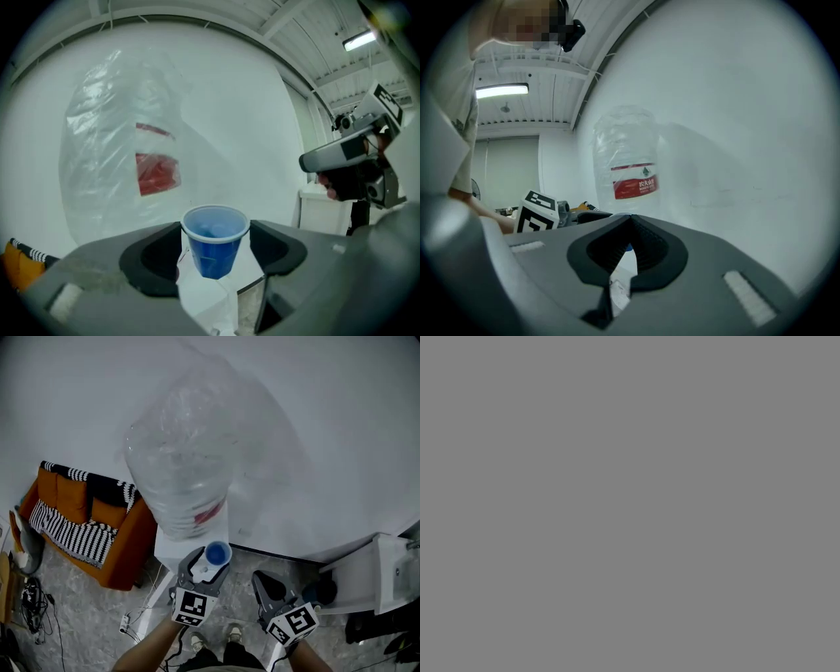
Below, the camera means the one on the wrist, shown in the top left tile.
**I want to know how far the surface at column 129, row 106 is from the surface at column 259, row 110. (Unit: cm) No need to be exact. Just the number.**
85

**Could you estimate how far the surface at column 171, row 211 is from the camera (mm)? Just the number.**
416

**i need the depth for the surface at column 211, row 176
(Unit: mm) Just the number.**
496

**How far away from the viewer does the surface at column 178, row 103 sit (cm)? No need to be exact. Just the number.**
48

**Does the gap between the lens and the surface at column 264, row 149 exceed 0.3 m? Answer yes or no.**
Yes

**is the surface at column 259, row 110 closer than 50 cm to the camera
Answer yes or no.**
No

